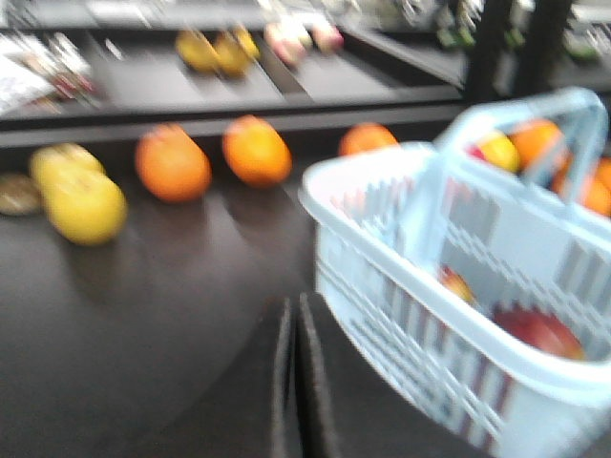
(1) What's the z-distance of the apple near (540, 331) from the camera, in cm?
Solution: ~39.0 cm.
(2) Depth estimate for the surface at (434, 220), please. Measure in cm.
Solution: ~53.0 cm.
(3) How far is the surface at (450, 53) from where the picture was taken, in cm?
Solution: ~159.8 cm.
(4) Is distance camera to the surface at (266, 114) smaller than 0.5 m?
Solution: No.
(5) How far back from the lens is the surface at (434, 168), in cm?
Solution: ~50.2 cm.
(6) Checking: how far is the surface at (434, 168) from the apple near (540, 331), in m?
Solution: ~0.190 m.
